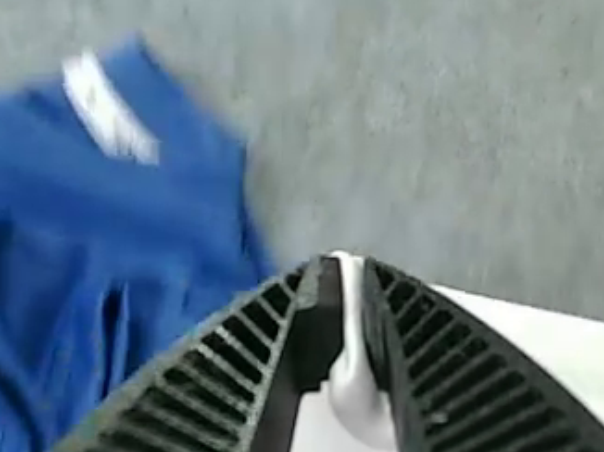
Query: If I'm looking through this camera, how far away is the crumpled blue fabric shirt at pixel <0, 252> (millimeters)?
Result: Roughly 239 millimeters from the viewpoint.
Query: If I'm looking through this camera, how far away is the spot at pixel <282, 332> (millimeters)?
Result: Roughly 111 millimeters from the viewpoint.
Query: If I'm looking through this camera, how far away is the spot at pixel <162, 399> (millimeters)?
Result: Roughly 101 millimeters from the viewpoint.
Query: If I'm looking through this camera, how far away is the spot at pixel <267, 397> (millimeters)?
Result: Roughly 102 millimeters from the viewpoint.
Query: If I'm looking through this camera, how far away is the spot at pixel <454, 43> (millimeters)?
Result: Roughly 283 millimeters from the viewpoint.
